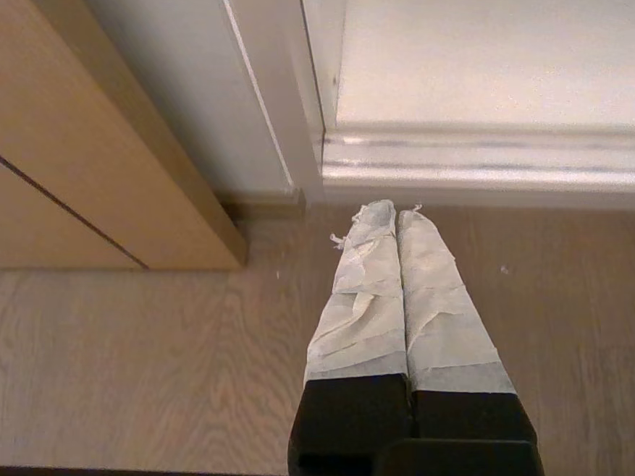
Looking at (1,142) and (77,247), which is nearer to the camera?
(1,142)

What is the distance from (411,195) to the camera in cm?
75.7

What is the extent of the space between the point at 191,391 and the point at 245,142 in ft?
1.22

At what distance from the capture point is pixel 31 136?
42.6 cm

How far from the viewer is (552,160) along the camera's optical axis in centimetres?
70.4

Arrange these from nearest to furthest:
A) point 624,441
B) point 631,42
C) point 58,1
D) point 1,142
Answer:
point 58,1
point 1,142
point 624,441
point 631,42

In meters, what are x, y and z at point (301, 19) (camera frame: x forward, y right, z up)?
(0.555, -0.017, 0.260)

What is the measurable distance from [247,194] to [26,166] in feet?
1.06

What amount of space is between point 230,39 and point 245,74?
4.8 centimetres

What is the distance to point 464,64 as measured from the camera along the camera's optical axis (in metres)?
0.79

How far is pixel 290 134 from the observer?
618 mm

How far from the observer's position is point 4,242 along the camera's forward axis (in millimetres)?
676

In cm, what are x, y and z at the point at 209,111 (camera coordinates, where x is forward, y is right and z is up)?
(56.4, -12.6, 15.1)

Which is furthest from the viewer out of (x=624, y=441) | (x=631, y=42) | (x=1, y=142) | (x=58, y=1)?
(x=631, y=42)

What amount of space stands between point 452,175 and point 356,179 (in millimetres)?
150

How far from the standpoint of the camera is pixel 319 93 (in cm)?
70.7

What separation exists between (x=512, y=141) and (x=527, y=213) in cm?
12.2

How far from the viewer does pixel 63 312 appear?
2.525 feet

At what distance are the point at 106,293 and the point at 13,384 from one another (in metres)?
0.18

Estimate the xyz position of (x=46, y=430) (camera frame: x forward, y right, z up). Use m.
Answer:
(0.701, -0.393, -0.282)

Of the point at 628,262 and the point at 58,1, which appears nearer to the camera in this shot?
the point at 58,1

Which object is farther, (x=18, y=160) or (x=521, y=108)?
(x=521, y=108)

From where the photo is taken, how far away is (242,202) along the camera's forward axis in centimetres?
75.8
